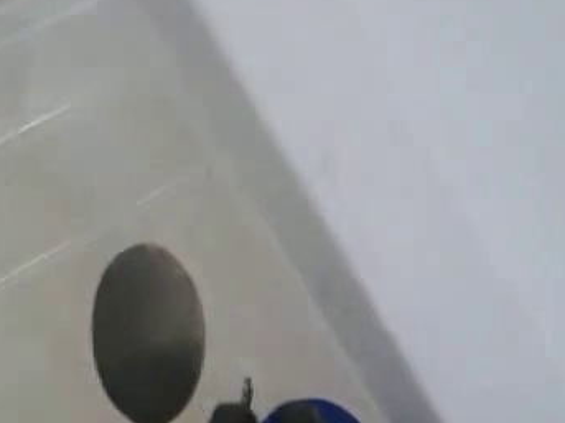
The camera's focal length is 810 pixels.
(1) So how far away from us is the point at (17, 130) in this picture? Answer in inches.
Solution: about 13.0 inches
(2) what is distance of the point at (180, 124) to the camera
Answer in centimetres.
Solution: about 35.2 centimetres
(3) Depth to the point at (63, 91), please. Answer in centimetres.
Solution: about 33.8 centimetres
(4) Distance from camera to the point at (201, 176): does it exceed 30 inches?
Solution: nope
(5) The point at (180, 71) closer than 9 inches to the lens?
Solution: nope
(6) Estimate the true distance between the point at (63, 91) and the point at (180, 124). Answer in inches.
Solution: about 2.0 inches
